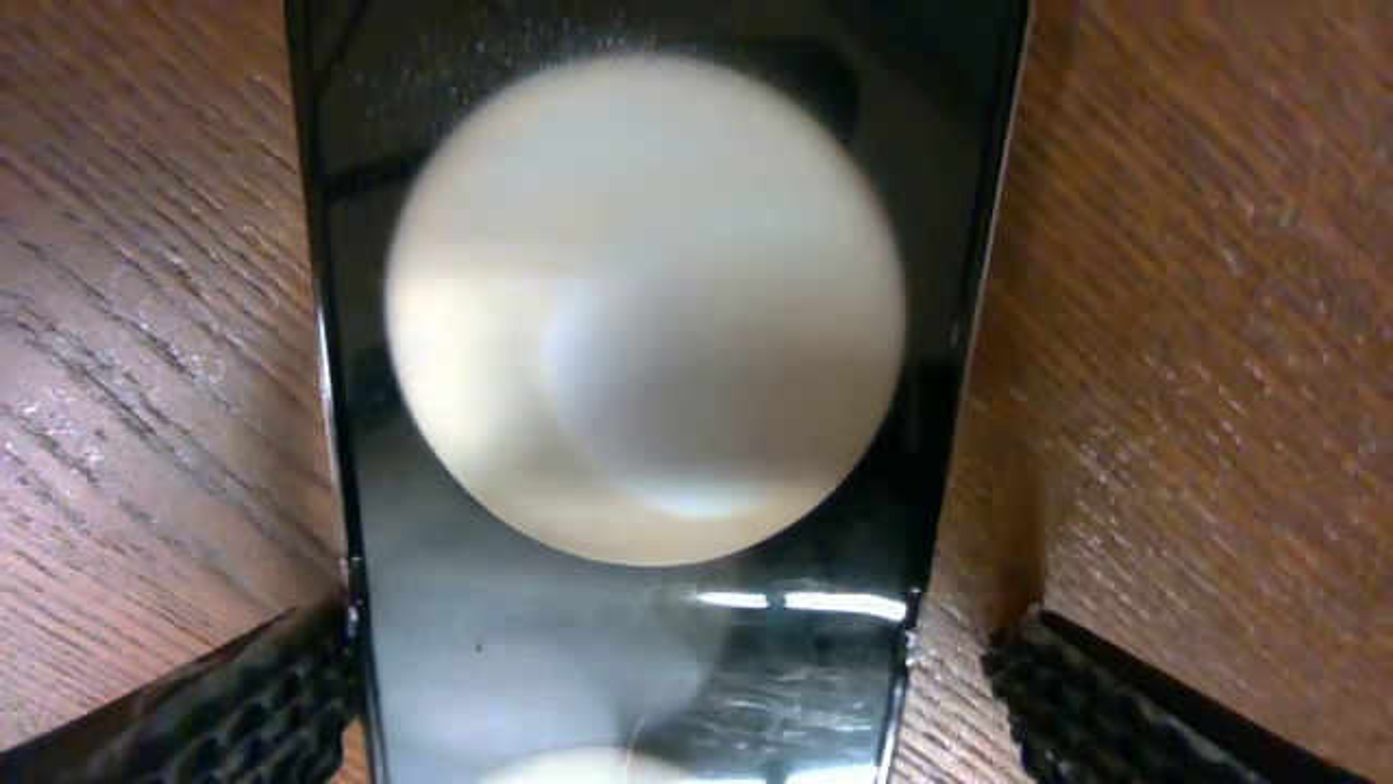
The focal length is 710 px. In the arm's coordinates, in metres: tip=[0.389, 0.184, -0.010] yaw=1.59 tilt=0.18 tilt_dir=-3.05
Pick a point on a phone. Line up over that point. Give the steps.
Phone: at (719, 667)
Going straight down, the gripper lands at: (690, 643)
Gap right in the picture ~ 0.004 m
Gap up in the picture ~ 0.002 m
Picture right, in the arm's axes = (cos(yaw), sin(yaw)) = (cos(1.59), sin(1.59)) = (-0.019, 1.000)
Picture up, in the arm's axes = (-sin(yaw), cos(yaw)) = (-1.000, -0.019)
Move = gap right * picture right + gap up * picture up = 0.004 * (-0.019, 1.000) + 0.002 * (-1.000, -0.019) = (-0.002, 0.004) m
New position = tip + move = (0.389, 0.184) + (-0.002, 0.004) = (0.387, 0.188) m
Length of the move = sqrt((-0.002)**2 + 0.004**2) = 0.004 m
Lined up to begin with (within 0.02 m)? 0.004 < 0.02, so yes
